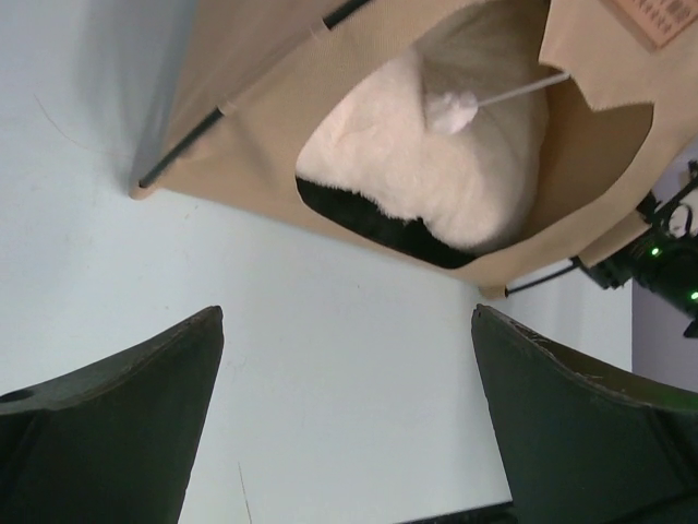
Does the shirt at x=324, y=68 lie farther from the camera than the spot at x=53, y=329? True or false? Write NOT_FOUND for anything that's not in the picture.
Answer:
NOT_FOUND
If I'm looking through this camera, how far away is the tent at x=273, y=120? Write NOT_FOUND for anything that's not in the picture.
Answer:
24.5 cm
how far away is the spot at x=674, y=258 from the camera in this shot
Answer:
40.9 cm
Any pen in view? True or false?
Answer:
false
